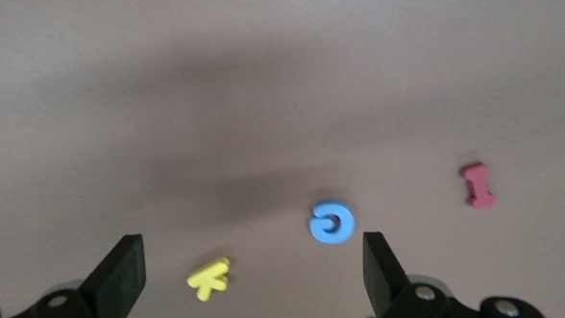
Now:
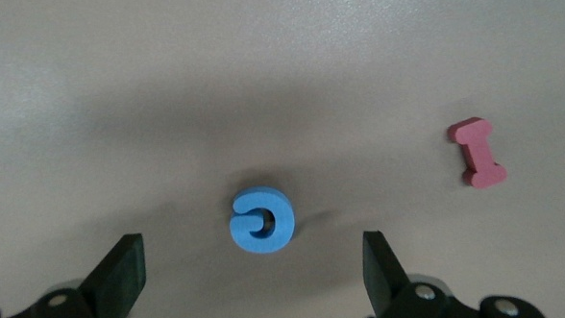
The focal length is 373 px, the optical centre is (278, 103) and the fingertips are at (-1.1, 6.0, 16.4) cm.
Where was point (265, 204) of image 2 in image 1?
[334, 210]
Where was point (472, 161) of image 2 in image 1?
[474, 191]
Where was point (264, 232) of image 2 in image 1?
[333, 230]
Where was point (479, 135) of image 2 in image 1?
[480, 175]
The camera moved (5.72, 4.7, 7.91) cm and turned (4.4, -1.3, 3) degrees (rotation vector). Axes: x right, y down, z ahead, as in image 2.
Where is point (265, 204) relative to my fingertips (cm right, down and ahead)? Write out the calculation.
Same point in image 1: (334, 210)
Lens distortion: small
Without the rotation = (334, 210) rotated by (-4.4, 1.3, -3) degrees = (351, 239)
Disparity in x = 351 - 265 = 86 px
Pixels from centre = 351 - 278 = 73 px
Depth = (focal length * move right - pixels from centre * move ahead) / disparity = (373 * 5.72 - 73 * 7.91) / 86 = (2133.56 - 577.43) / 86 = 1556.13 / 86 = 18.1 cm
Right of the camera = (x - centre x) * depth / focal length = (265 - 278) * 18.1 / 373 = -0.6 cm
Down from the camera = (y - centre y) * depth / focal length = (204 - 103) * 18.1 / 373 = 4.9 cm
Offset = (right, down, depth) - fingertips = (-0.6, 4.9, 18.1) - (-1.1, 6.0, 16.4) = (0.5, -1.1, 1.7) cm
Is that point where the fingertips would close? no
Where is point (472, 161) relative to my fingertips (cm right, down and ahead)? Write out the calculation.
Same point in image 1: (474, 191)
Lens distortion: small
Without the rotation = (474, 191) rotated by (-4.4, 1.3, -3) degrees = (494, 212)
Disparity in y = 212 - 161 = 51 px
Pixels from centre = 212 - 103 = 109 px
Depth = (focal length * move down - pixels from centre * move ahead) / disparity = (373 * 4.7 - 109 * 7.91) / 51 = (1753.1 - 862.19) / 51 = 890.91 / 51 = 17.5 cm
Right of the camera = (x - centre x) * depth / focal length = (472 - 278) * 17.5 / 373 = 9.1 cm
Down from the camera = (y - centre y) * depth / focal length = (161 - 103) * 17.5 / 373 = 2.7 cm
Offset = (right, down, depth) - fingertips = (9.1, 2.7, 17.5) - (-1.1, 6.0, 16.4) = (10.2, -3.3, 1.1) cm
Is that point where the fingertips would close? no
